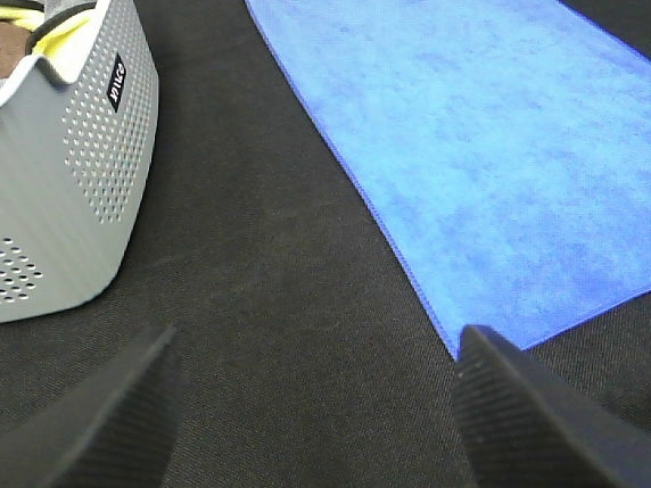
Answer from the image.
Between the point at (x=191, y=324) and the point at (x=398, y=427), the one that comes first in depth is the point at (x=398, y=427).
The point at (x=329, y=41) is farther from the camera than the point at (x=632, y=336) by 26 cm.
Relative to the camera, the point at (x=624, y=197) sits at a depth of 46 cm.
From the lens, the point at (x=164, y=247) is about 47 cm away.
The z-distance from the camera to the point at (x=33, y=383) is 41 cm.
